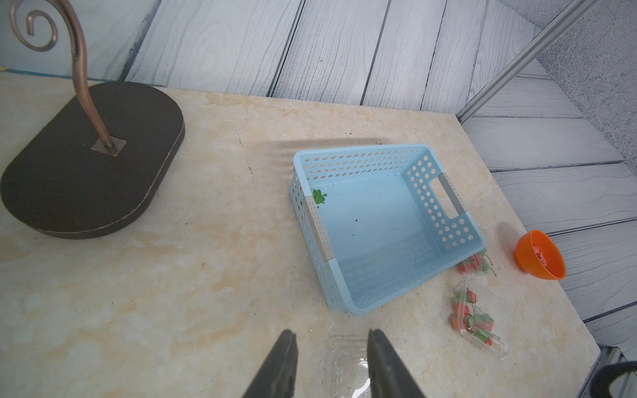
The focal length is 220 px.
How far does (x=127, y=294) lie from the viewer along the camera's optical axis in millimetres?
231

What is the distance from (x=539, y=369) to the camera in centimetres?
42.2

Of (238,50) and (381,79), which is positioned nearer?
(238,50)

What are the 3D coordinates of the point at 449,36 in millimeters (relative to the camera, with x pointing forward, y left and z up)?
(502, -284, 358)

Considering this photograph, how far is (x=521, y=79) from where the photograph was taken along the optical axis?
2.067 ft

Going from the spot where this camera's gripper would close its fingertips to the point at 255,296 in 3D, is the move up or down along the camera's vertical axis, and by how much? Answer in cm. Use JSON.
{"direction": "down", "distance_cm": 5.6}

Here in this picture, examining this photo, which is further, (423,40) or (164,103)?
(423,40)

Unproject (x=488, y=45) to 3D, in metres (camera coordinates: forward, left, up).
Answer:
(0.562, -0.417, 0.380)

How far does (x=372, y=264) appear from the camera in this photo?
14.28 inches

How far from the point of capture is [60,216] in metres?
0.22

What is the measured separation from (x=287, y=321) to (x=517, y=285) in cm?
52.1

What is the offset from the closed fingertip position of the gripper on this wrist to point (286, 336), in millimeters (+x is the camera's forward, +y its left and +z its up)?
(-7, 14, 2)

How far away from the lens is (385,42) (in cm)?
45.7

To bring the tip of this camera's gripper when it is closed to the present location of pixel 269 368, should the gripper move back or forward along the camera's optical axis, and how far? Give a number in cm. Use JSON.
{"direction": "back", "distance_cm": 2.5}

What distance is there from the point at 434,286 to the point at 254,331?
31.2 centimetres

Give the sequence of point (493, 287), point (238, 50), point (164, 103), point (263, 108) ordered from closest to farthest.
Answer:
point (164, 103) → point (238, 50) → point (263, 108) → point (493, 287)

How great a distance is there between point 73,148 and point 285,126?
27.8cm

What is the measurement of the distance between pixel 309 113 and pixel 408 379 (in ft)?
1.49

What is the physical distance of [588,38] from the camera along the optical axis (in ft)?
1.71

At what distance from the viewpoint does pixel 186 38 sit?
322 mm

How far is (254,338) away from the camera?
260 mm

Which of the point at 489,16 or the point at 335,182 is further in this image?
the point at 489,16

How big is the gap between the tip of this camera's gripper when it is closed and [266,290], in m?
0.21

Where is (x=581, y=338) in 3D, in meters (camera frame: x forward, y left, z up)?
(0.513, -0.600, -0.286)

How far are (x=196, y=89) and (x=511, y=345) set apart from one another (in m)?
0.71

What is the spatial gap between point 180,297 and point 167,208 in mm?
103

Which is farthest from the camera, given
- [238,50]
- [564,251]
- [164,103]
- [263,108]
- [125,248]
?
[564,251]
